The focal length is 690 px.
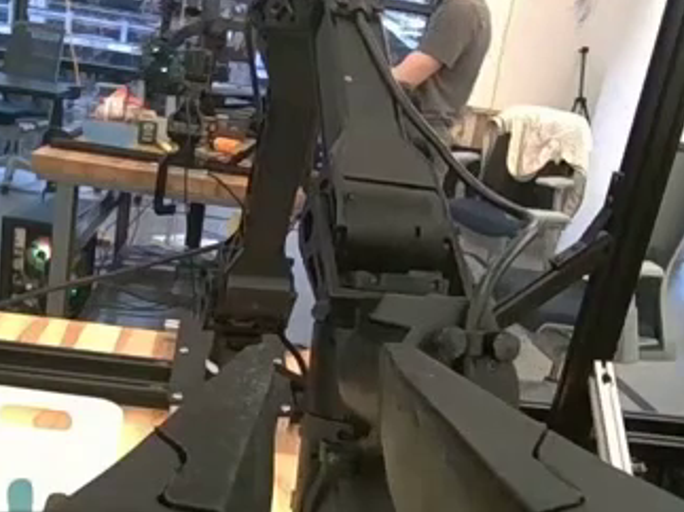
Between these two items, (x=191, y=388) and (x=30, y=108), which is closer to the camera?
(x=191, y=388)

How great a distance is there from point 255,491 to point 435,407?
0.023 metres

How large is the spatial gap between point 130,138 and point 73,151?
197mm

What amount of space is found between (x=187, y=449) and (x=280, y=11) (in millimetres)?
449

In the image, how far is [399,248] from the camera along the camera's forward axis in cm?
34.4

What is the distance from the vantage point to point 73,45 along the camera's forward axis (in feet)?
13.097

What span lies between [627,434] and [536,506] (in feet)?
2.567

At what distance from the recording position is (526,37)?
4.557m

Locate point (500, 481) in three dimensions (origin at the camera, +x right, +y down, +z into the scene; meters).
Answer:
(0.015, 0.021, 0.066)

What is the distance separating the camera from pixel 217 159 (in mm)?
1928

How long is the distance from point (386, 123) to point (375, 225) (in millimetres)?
80

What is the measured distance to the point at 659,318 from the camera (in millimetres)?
2333

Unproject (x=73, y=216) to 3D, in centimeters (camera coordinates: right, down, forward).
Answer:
(-76.5, -11.2, 188.1)

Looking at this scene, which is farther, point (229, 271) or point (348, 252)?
point (229, 271)

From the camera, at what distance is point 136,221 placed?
3.121m

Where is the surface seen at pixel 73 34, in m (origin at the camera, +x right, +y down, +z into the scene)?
(-1.622, -1.335, 3.981)

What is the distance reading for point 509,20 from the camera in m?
4.521

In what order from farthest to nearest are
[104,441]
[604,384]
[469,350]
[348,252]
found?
[604,384] > [104,441] > [348,252] > [469,350]

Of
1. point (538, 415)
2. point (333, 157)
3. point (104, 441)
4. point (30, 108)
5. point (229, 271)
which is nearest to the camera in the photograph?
point (333, 157)

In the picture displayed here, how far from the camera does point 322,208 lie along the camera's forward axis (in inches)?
13.82

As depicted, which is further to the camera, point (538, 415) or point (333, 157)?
point (538, 415)

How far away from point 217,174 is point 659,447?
134.7 cm

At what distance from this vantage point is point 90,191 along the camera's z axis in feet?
7.094
